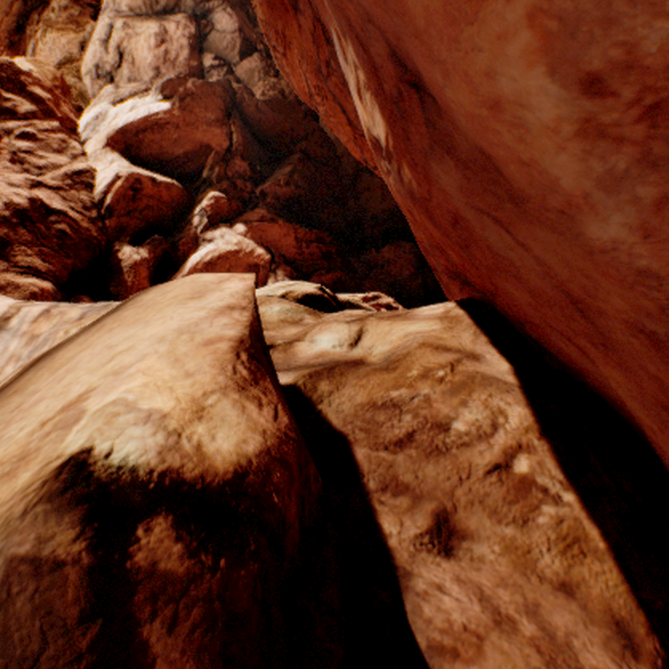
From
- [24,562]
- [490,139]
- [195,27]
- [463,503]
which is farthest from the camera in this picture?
[195,27]

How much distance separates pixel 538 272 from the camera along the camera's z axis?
4.74m

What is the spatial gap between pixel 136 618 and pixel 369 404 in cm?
401

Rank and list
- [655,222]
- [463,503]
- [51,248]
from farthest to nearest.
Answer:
[51,248]
[463,503]
[655,222]

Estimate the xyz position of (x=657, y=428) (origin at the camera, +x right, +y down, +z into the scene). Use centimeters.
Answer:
(268, 75, 450)

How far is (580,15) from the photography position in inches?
94.1

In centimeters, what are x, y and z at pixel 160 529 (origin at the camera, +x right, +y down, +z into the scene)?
(-92, 100, 277)

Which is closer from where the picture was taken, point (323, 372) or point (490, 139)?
point (490, 139)

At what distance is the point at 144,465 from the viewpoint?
3.01 m

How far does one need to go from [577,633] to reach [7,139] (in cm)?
2331

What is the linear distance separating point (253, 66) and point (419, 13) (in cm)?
3111

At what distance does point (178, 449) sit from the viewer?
3.14m

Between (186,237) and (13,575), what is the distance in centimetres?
1867

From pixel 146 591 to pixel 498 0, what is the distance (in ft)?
11.5

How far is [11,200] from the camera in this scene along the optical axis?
16.8 metres

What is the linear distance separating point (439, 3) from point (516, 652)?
4.75 meters

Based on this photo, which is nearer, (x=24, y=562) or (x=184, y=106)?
(x=24, y=562)

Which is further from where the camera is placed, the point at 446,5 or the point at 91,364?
the point at 91,364

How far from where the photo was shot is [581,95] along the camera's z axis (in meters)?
2.73

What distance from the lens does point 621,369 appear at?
4.47 m

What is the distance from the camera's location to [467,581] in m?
4.98

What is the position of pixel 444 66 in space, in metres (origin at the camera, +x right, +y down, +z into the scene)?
(0.77, -1.88, 3.41)

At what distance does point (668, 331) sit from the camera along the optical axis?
3.67 metres
